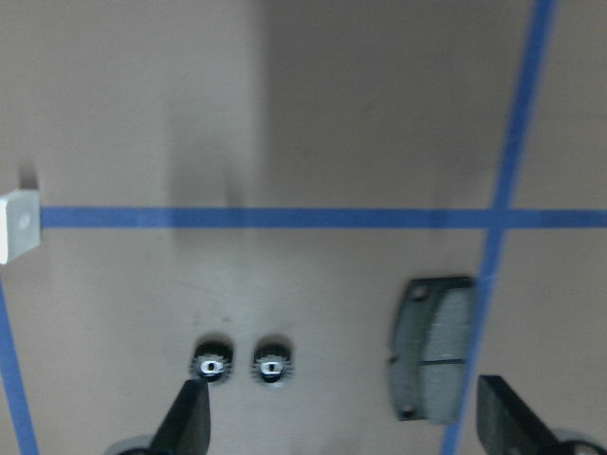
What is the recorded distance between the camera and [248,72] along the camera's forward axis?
185mm

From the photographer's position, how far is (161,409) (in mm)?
241

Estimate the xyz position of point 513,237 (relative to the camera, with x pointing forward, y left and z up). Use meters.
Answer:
(0.222, -0.105, -0.004)

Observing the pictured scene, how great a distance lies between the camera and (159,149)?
193 mm

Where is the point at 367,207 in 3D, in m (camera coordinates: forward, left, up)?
(0.210, -0.029, 0.011)

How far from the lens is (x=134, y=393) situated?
9.31 inches

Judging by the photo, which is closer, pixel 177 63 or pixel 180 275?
pixel 177 63

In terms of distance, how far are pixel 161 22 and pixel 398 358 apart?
197mm

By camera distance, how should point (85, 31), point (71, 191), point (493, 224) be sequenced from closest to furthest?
point (85, 31) < point (71, 191) < point (493, 224)

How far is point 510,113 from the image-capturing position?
0.200 meters

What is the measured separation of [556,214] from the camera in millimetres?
220

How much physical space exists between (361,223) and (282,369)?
0.282 feet

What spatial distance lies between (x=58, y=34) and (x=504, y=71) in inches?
7.36

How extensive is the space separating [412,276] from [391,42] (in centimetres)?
11.2

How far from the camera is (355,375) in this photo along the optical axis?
24.4 centimetres

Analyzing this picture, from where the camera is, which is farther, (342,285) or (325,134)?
(342,285)

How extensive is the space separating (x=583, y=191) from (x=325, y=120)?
133mm

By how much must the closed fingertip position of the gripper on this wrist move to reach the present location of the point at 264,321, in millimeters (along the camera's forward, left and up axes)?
(68, 34, 9)

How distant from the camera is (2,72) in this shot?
0.178 metres

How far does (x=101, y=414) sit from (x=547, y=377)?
0.254m

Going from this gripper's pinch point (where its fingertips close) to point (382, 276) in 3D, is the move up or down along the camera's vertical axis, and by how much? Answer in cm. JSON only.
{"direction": "up", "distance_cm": 3.3}

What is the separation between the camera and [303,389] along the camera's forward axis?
245mm

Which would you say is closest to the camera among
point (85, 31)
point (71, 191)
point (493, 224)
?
point (85, 31)

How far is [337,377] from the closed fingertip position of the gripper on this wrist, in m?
0.087

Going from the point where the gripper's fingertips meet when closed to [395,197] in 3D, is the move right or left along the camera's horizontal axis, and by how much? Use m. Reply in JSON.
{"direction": "right", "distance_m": 0.030}

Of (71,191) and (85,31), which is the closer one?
(85,31)

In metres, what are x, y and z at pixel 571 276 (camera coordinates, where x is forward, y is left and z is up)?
(0.233, -0.141, -0.025)
